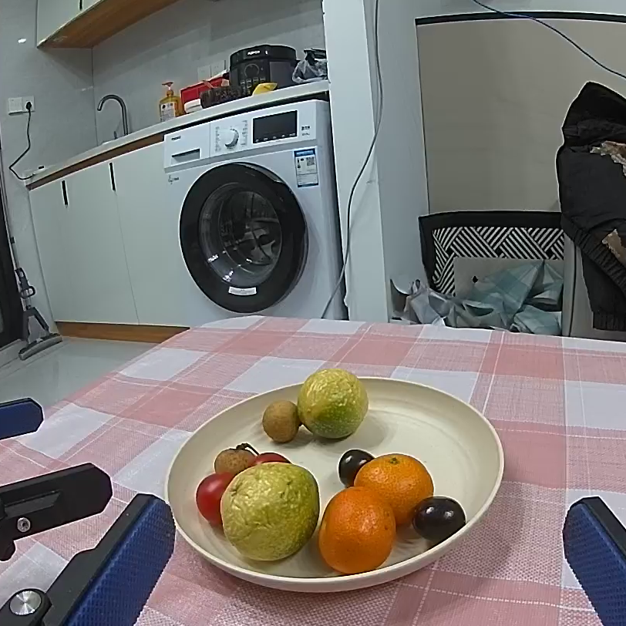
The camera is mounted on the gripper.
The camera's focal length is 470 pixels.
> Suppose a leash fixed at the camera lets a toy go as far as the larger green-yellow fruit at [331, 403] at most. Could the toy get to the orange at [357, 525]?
yes
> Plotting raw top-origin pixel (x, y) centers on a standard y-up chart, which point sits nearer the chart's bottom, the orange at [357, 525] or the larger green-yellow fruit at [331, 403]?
the larger green-yellow fruit
